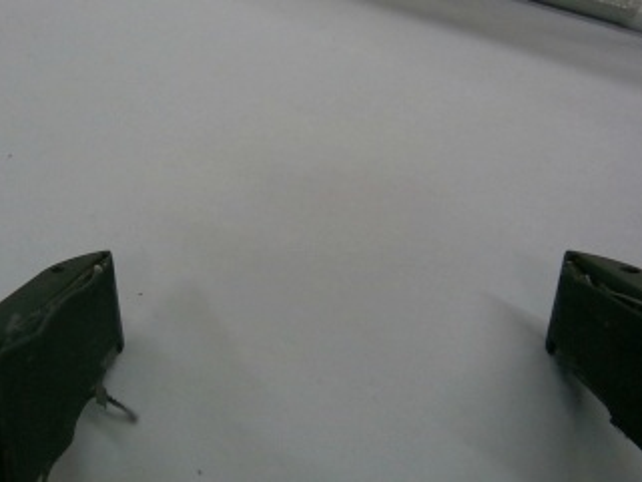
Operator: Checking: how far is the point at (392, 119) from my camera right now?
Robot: roughly 5.7 inches
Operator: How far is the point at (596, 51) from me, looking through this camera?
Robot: roughly 6.8 inches
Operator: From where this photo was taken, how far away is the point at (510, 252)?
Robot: roughly 4.5 inches
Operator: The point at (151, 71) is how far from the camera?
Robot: roughly 6.2 inches
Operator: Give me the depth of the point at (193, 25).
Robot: roughly 6.9 inches
